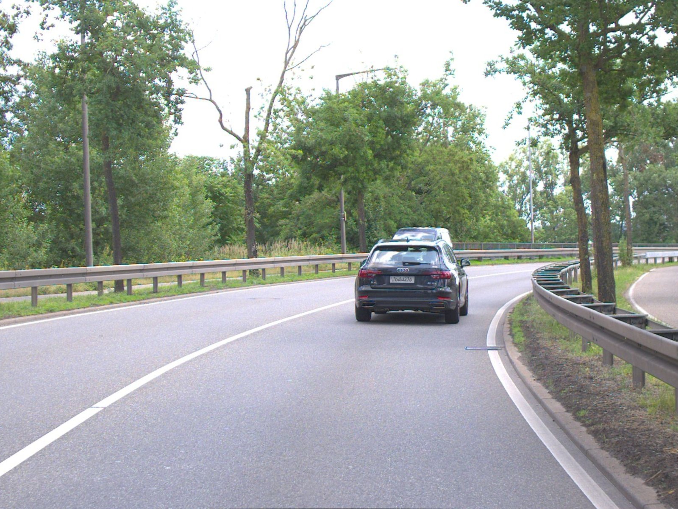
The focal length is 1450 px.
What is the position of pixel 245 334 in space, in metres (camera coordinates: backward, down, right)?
(-20.94, 1.15, -1.35)

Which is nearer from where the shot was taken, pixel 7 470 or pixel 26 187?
pixel 7 470

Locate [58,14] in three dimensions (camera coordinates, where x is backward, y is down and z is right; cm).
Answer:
(-3386, -557, -656)

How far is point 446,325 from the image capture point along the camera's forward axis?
2447 centimetres

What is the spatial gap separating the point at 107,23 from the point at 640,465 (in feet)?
86.3

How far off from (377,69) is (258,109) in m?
12.7

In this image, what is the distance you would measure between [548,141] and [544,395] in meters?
19.1

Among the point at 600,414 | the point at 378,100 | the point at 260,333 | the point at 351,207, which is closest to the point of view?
the point at 600,414

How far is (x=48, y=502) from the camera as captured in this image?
811cm

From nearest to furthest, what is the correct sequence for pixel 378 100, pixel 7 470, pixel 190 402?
pixel 7 470 < pixel 190 402 < pixel 378 100

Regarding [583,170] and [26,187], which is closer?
[583,170]

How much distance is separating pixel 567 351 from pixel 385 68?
1555 inches

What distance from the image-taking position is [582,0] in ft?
64.3

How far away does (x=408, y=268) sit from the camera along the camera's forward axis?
23568 millimetres

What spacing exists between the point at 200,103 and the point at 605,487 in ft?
90.5

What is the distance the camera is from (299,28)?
4569cm

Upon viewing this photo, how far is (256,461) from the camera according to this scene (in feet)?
31.5

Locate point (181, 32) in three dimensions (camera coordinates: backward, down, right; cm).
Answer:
(-3420, -521, -371)

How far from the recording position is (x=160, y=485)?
28.4ft

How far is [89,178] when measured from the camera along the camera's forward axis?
155 ft

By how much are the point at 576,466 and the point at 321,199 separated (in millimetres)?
59745

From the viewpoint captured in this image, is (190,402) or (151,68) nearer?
(190,402)

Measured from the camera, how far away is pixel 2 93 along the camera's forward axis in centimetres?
5729
